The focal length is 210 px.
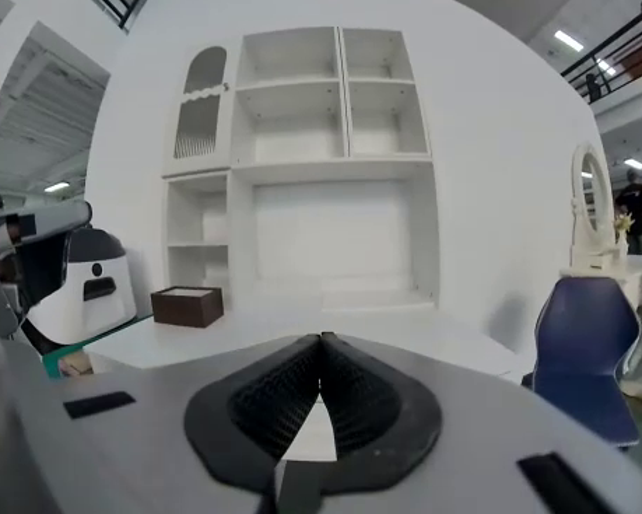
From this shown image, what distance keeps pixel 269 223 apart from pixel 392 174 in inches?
21.72

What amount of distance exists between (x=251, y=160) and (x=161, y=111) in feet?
2.253

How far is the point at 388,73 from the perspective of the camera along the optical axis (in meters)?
0.781

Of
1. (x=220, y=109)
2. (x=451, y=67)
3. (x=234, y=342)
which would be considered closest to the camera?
(x=234, y=342)

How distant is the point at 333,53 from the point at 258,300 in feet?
3.763

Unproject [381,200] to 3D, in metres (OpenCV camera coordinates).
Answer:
(0.259, -0.237, 0.861)

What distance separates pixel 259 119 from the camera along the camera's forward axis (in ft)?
2.702

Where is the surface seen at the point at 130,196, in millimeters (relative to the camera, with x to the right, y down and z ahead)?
(-1036, -294, 883)

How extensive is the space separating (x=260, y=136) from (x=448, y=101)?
94.2cm

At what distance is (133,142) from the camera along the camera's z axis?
0.848m

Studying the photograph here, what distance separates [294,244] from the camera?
0.890m

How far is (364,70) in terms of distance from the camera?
787 millimetres

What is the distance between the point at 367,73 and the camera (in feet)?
2.589

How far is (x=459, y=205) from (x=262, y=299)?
0.969 metres

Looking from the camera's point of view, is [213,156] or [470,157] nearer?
[213,156]

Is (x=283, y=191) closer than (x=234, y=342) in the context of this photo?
No

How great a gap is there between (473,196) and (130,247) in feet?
5.774

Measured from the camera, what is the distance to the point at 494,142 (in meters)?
0.793

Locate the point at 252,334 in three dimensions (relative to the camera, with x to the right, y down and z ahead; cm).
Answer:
(-18.3, 20.9, 54.7)

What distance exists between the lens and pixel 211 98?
0.596 m

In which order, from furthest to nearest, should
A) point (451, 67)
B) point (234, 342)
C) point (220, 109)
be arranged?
point (451, 67), point (220, 109), point (234, 342)

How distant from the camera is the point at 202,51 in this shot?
0.569m

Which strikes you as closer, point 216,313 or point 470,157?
point 216,313
